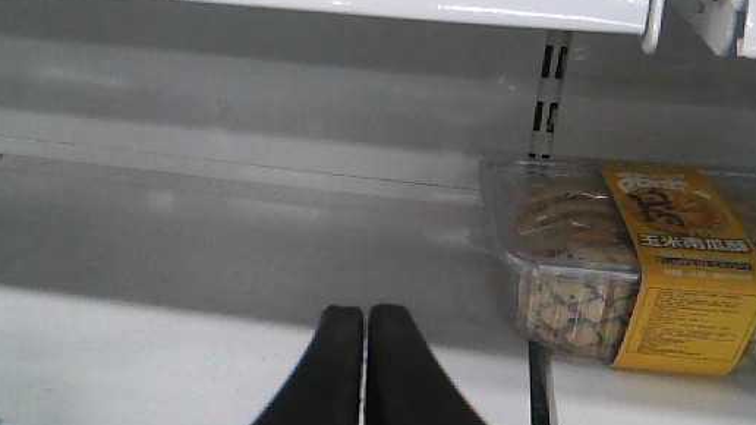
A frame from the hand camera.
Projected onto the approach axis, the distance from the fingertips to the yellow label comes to 0.265 m.
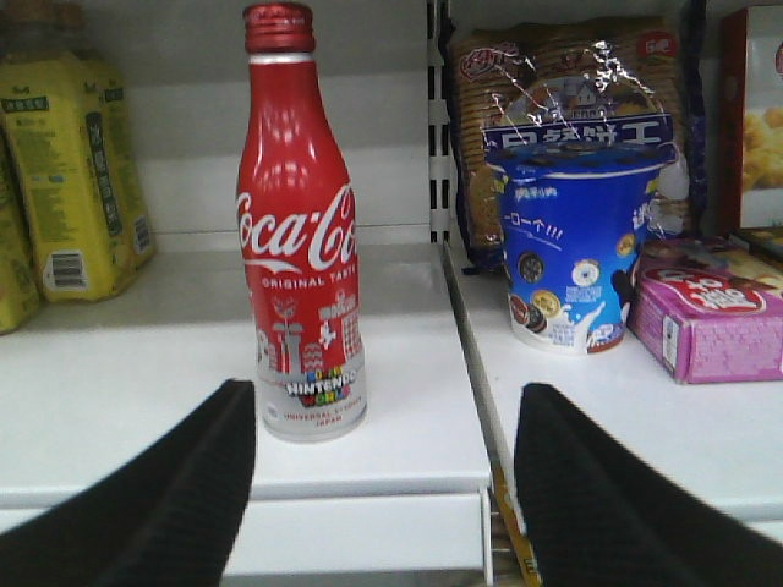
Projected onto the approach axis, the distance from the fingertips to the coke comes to 0.139 m.
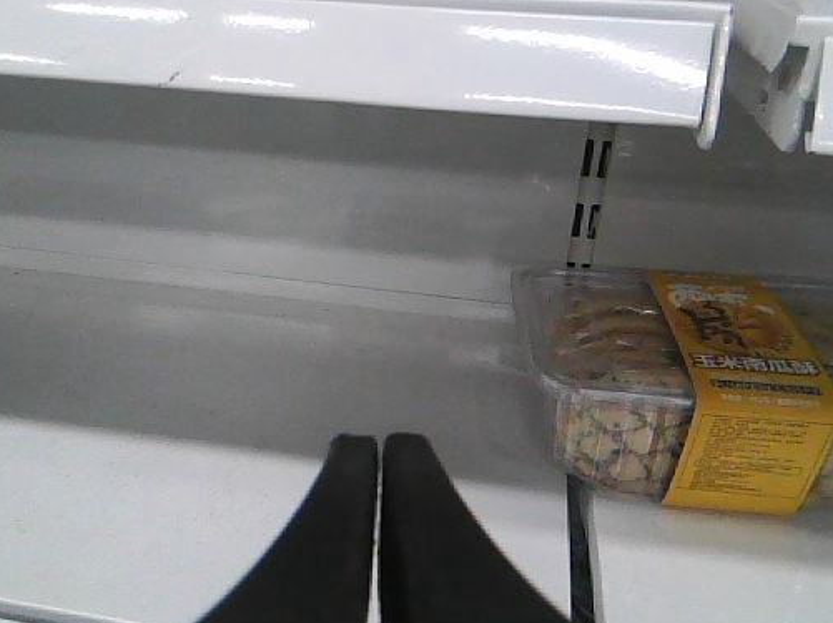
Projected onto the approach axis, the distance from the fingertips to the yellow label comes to 0.264 m.
